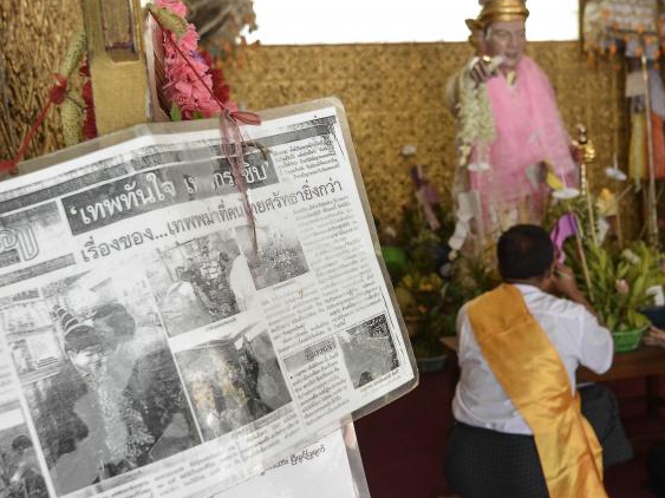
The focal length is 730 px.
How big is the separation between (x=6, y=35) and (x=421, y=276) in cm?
338

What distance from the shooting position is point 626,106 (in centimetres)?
610

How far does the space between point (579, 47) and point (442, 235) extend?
2.28 meters

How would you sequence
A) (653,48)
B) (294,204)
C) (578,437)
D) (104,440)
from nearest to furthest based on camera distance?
(104,440) < (294,204) < (578,437) < (653,48)

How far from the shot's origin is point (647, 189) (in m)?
5.99

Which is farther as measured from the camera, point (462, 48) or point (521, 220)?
point (462, 48)

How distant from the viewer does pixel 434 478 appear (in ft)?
8.64

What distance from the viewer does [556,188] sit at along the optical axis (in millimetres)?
2899

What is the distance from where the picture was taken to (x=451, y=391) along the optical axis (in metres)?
3.62

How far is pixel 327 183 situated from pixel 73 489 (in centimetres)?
38

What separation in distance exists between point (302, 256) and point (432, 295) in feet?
12.1

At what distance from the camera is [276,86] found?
5861mm

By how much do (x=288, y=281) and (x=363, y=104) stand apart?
5338mm

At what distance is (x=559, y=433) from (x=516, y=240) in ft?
1.90

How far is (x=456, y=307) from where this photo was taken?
163 inches

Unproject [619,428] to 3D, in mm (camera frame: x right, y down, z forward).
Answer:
(1005, 630, 2445)

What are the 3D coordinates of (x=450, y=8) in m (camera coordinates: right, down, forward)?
(0.98, -1.97, 6.01)

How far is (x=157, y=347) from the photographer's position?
650mm

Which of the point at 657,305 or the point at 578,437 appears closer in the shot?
the point at 578,437

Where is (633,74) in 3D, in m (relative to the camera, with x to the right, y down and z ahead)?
(2.41, -1.39, 5.71)

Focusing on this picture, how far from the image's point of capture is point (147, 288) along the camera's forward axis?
25.8 inches

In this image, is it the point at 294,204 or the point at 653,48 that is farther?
the point at 653,48

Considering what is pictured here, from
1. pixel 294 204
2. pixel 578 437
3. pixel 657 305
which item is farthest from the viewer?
pixel 657 305
